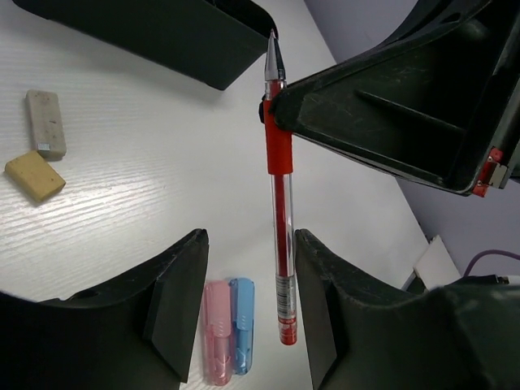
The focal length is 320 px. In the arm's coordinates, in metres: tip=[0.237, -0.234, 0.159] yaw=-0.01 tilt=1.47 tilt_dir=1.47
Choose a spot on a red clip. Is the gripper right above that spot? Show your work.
Red clip: pixel (496, 156)
Going straight down, the gripper lands at: (249, 234)
Offset right in the image ≈ 0.053 m
Offset up in the image ≈ 0.016 m
Image right, in the arm's axes = (cos(yaw), sin(yaw)) = (cos(-0.01), sin(-0.01)) = (1.000, -0.010)
Image up, in the arm's axes = (-sin(yaw), cos(yaw)) = (0.010, 1.000)
Move = offset right × image right + offset up × image up = 0.053 × (1.000, -0.010) + 0.016 × (0.010, 1.000) = (0.053, 0.015) m
Goal = tip + move = (0.237, -0.234) + (0.053, 0.015) = (0.290, -0.219) m
Length of the move = √(0.053² + 0.015²) = 0.055 m
Lined up (within 0.02 m)? 0.055 ≥ 0.02, so no
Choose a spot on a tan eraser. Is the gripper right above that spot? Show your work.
Tan eraser: pixel (31, 172)
Going straight down, the gripper lands at: (249, 234)
Offset right in the image ≈ -0.094 m
Offset up in the image ≈ 0.069 m
Image right, in the arm's axes = (cos(yaw), sin(yaw)) = (cos(-0.01), sin(-0.01)) = (1.000, -0.010)
Image up, in the arm's axes = (-sin(yaw), cos(yaw)) = (0.010, 1.000)
Move = offset right × image right + offset up × image up = -0.094 × (1.000, -0.010) + 0.069 × (0.010, 1.000) = (-0.093, 0.070) m
Goal = tip + move = (0.237, -0.234) + (-0.093, 0.070) = (0.144, -0.164) m
Length of the move = √((-0.093)² + 0.070²) = 0.116 m
Lined up (within 0.02 m)? 0.116 ≥ 0.02, so no
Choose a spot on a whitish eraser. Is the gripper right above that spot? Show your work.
Whitish eraser: pixel (42, 103)
Going straight down, the gripper lands at: (249, 234)
Offset right in the image ≈ -0.105 m
Offset up in the image ≈ 0.129 m
Image right, in the arm's axes = (cos(yaw), sin(yaw)) = (cos(-0.01), sin(-0.01)) = (1.000, -0.010)
Image up, in the arm's axes = (-sin(yaw), cos(yaw)) = (0.010, 1.000)
Move = offset right × image right + offset up × image up = -0.105 × (1.000, -0.010) + 0.129 × (0.010, 1.000) = (-0.104, 0.130) m
Goal = tip + move = (0.237, -0.234) + (-0.104, 0.130) = (0.133, -0.104) m
Length of the move = √((-0.104)² + 0.130²) = 0.166 m
Lined up (within 0.02 m)? 0.166 ≥ 0.02, so no
